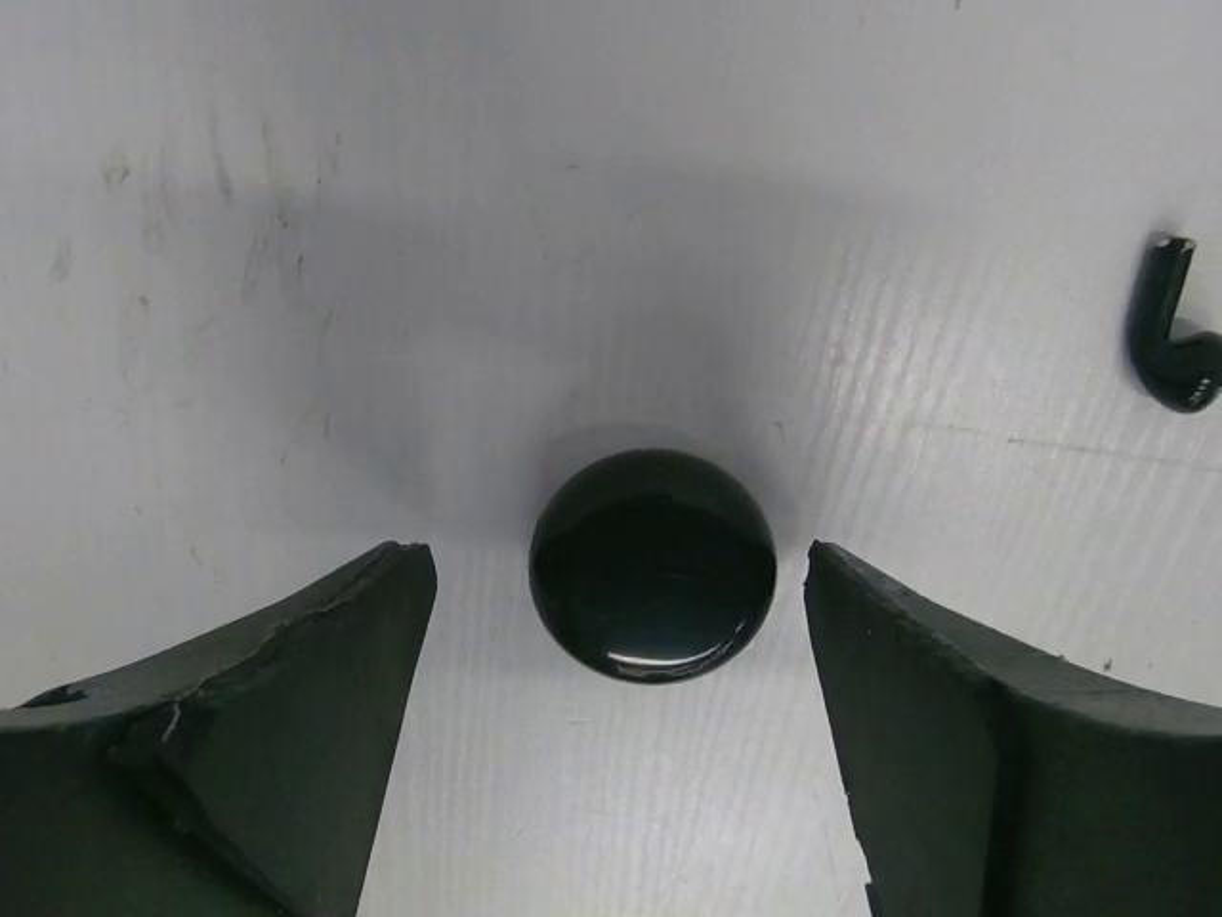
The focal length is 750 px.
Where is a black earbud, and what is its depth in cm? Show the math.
Position in the image: (1180, 371)
Opposite edges: (1175, 237), (1175, 409)
Span in the image = 409 - 237 = 172 px
Actual span ≈ 3.1 cm
Distance from the camera = focal length × actual span / span in the image = 750 × 3.1 / 172 = 13.5 cm
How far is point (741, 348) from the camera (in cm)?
14.5
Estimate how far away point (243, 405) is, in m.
0.151
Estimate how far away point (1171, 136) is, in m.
0.131
